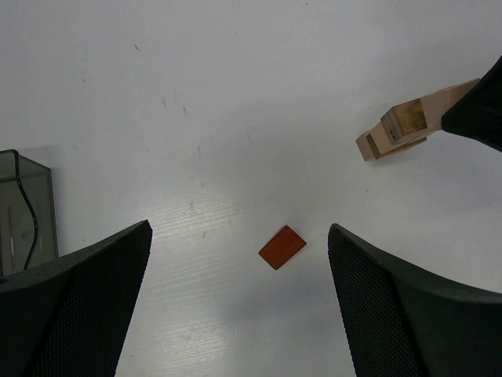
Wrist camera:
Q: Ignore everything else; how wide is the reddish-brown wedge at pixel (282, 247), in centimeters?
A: 3.0 centimetres
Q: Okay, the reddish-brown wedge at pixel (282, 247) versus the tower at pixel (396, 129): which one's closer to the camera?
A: the tower
